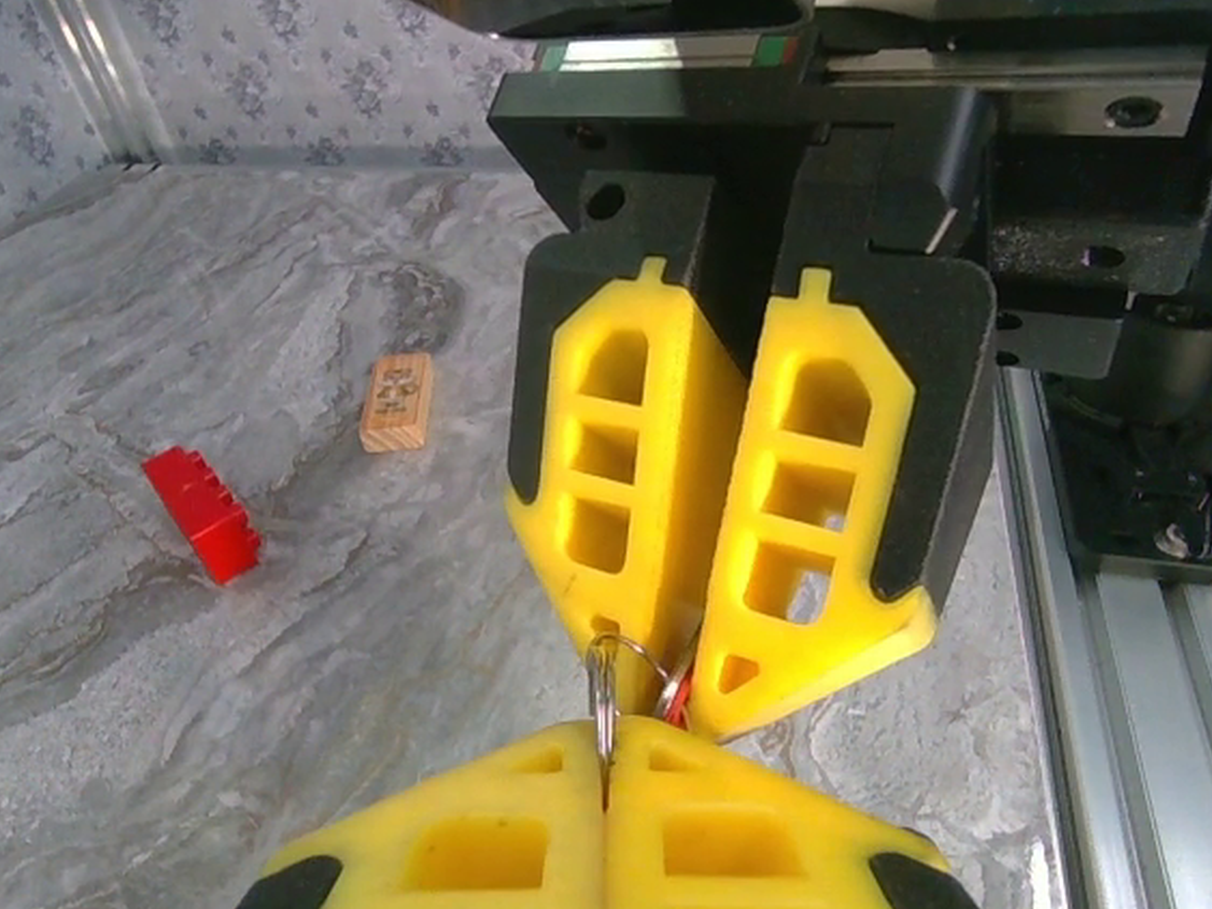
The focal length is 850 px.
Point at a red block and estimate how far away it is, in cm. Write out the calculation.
Position in the image: (201, 505)
Edge pixels: (178, 527), (229, 494)
Span in the image = √((229 − 178)² + (527 − 494)²) = 61 px
Actual span ≈ 2.4 cm
Distance = focal length × actual span / span in the image = 850 × 2.4 / 61 = 33.4 cm
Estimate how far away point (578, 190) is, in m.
0.134
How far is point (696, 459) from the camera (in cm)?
12.0
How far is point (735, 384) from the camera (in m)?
0.130
